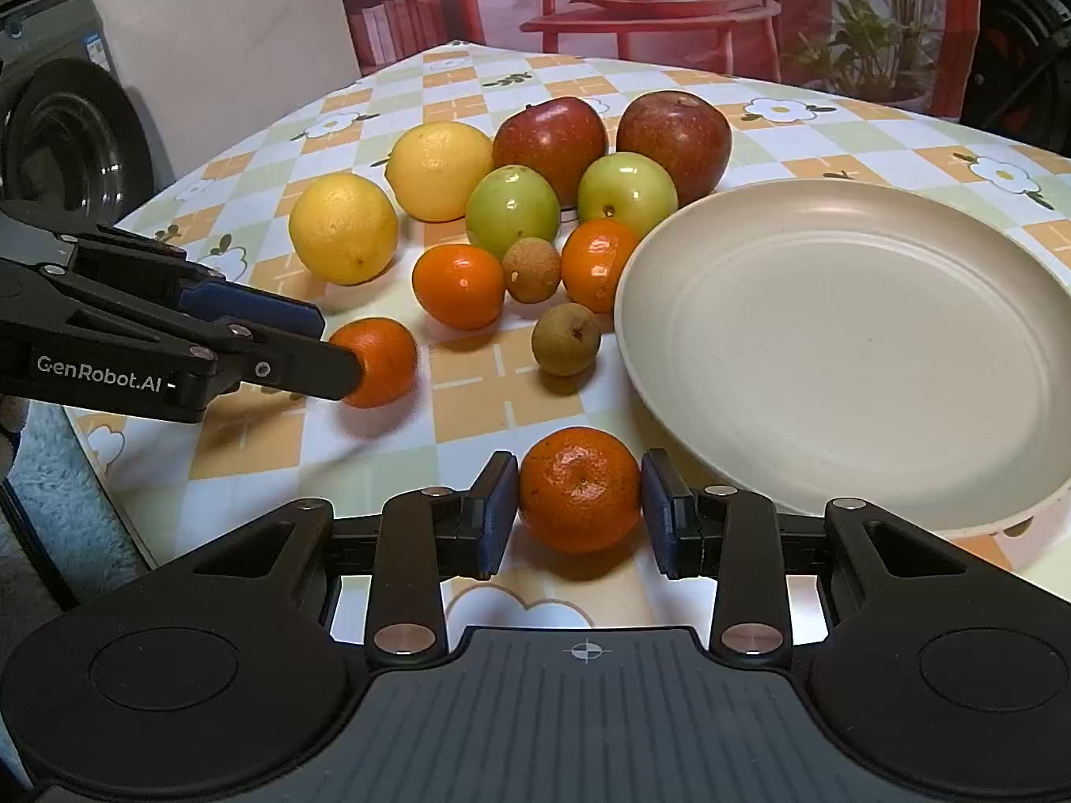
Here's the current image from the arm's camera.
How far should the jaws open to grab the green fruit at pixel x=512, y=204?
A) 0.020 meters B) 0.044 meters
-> B) 0.044 meters
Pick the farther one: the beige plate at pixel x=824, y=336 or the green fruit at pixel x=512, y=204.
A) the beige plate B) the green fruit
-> B) the green fruit
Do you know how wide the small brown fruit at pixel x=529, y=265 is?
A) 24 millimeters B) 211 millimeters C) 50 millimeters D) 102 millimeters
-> A) 24 millimeters
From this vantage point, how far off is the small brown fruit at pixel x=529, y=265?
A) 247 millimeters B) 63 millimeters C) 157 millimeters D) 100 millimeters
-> A) 247 millimeters
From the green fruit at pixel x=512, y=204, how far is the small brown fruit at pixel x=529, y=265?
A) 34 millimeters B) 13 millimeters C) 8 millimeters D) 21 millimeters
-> A) 34 millimeters
